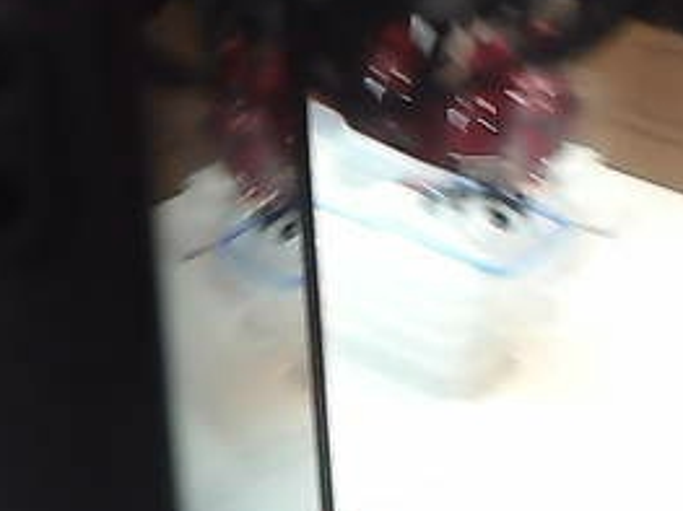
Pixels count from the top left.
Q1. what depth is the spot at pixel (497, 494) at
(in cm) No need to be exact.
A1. 76 centimetres

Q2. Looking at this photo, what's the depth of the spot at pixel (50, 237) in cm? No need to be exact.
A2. 7 centimetres

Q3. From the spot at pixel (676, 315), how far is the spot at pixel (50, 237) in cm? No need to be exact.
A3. 101 centimetres

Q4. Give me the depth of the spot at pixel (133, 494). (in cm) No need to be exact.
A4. 7 centimetres

